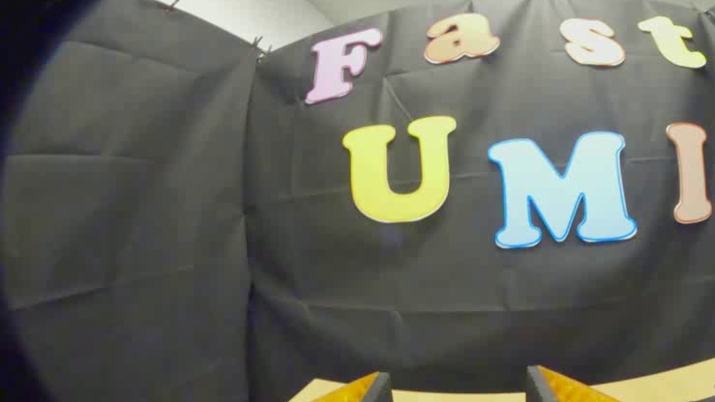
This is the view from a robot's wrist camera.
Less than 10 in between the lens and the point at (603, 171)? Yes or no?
No

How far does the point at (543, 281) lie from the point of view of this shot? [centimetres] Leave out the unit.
71.7

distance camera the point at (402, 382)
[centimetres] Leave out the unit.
85.8

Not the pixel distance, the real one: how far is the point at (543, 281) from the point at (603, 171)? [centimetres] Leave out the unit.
41.7

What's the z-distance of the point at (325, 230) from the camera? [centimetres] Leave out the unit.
112.8

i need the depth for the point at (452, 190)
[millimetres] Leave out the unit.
905

